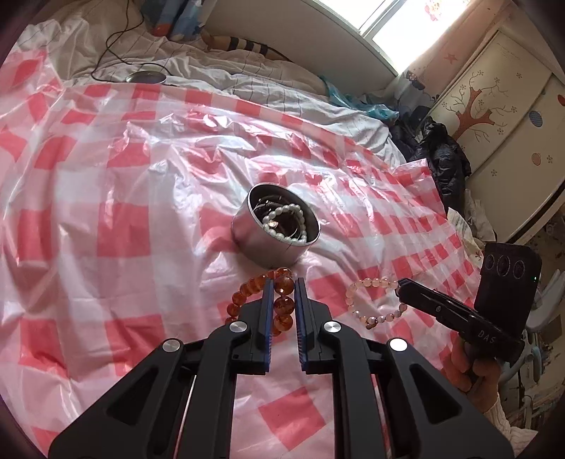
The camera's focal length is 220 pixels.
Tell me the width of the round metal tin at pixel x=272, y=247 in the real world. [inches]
Somewhere near 3.4in.
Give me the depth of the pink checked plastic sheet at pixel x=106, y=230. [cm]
About 15.2cm.
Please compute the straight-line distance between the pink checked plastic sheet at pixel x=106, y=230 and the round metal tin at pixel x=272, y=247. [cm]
16.9cm
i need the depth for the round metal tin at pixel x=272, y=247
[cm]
It's roughly 22.7cm from the lens.
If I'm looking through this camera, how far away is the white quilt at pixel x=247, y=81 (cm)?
The white quilt at pixel x=247, y=81 sits about 54.6cm away.
